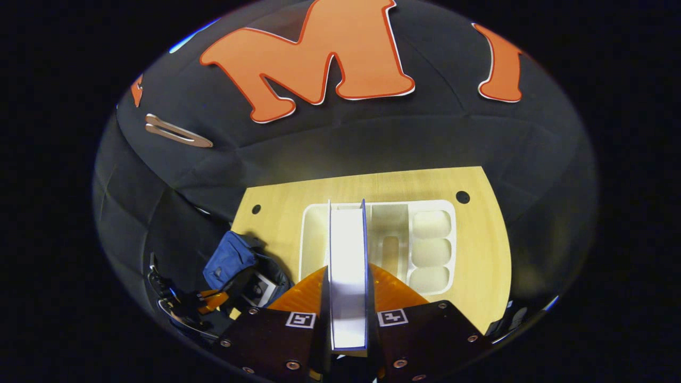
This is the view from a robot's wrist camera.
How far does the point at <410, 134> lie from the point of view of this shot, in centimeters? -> Approximately 39.5 centimeters.
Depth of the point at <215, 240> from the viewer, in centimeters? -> I'd estimate 93.2 centimeters.
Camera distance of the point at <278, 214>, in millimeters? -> The depth is 685 millimeters.
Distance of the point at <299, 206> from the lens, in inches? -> Roughly 26.5 inches from the viewpoint.
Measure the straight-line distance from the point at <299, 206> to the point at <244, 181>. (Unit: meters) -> Close to 0.354 meters.
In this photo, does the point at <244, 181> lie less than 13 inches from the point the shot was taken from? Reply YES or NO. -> NO.
